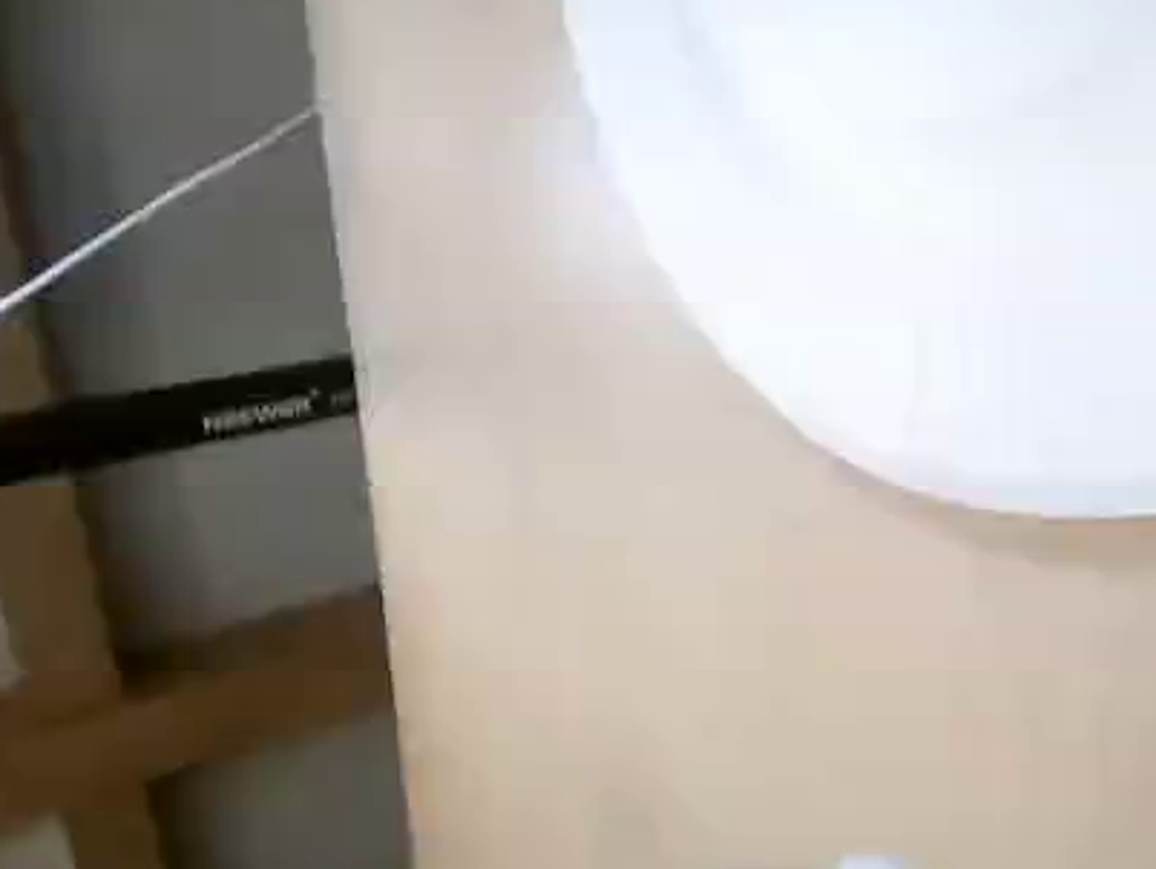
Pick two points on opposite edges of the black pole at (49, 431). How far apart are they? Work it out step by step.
Actual span: about 2.8 cm
Edges: (44, 402), (57, 473)
Span in pixels = sqrt((57 - 44)^2 + (473 - 402)^2) = 72 px
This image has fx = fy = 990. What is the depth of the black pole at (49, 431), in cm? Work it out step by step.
Depth = focal length * actual span / span in pixels = 990 * 2.8 / 72 = 38.5 cm
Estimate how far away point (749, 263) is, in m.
0.165
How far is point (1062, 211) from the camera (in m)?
0.120
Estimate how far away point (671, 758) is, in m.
0.228
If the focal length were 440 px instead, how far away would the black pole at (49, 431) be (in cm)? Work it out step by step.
Depth = focal length * actual span / span in pixels = 440 * 2.8 / 72 = 17.1 cm
